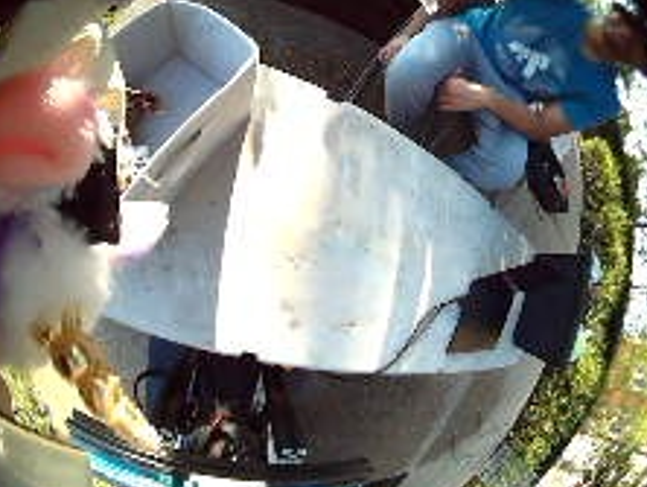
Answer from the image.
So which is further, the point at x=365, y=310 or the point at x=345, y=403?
the point at x=345, y=403

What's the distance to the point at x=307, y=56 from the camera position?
35.5 inches

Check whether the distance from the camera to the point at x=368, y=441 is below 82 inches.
yes

